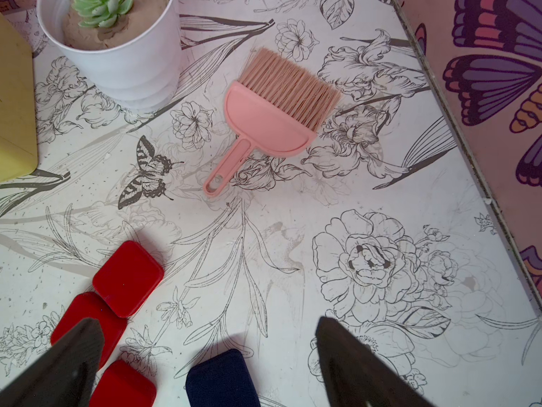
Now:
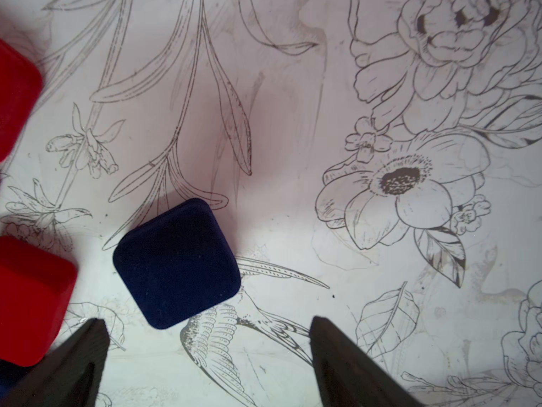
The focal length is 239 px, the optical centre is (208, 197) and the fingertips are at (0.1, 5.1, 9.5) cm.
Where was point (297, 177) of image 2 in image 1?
[294, 342]
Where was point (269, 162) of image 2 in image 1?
[277, 330]
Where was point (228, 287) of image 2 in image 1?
out of view
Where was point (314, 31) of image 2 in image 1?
[296, 263]
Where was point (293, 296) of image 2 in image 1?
out of view
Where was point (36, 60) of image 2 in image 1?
[162, 264]
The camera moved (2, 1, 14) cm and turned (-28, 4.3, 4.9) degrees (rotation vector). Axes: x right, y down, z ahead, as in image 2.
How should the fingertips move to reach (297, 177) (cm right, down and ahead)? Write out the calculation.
In image 1: (294, 342)
Lens distortion: small
Without the rotation = (294, 342) rotated by (28, -4.3, -4.9) degrees = (269, 204)
Shift in x = 269 - 297 = -28 px
Pixels from centre = 269 - 208 = 61 px
Depth = (focal length * move right - pixels from centre * move ahead) / shift = (239 * 2 - 61 * 14) / (-28) = (478 - 854) / (-28) = -376 / (-28) = 13.4 cm
Right of the camera = (x - centre x) * depth / focal length = (297 - 208) * 13.4 / 239 = 5.0 cm
Down from the camera = (y - centre y) * depth / focal length = (177 - 197) * 13.4 / 239 = -1.1 cm
From the fingertips = (right, down, depth) - fingertips = (5.0, -1.1, 13.4) - (0.1, 5.1, 9.5) = (4.9, -6.2, 3.9) cm
Between the fingers? no
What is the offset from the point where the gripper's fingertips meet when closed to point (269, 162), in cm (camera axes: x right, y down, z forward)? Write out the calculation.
In image 1: (277, 330)
Lens distortion: small, but non-square pixels can throw off triangulation
Depth by eye: about 14.0 cm
Right of the camera: about 3.6 cm
Down from the camera: about -1.9 cm
From the fingertips = (right, down, depth) - fingertips = (3.6, -1.9, 14.0) - (0.1, 5.1, 9.5) = (3.5, -7.0, 4.5) cm
Between the fingers? no
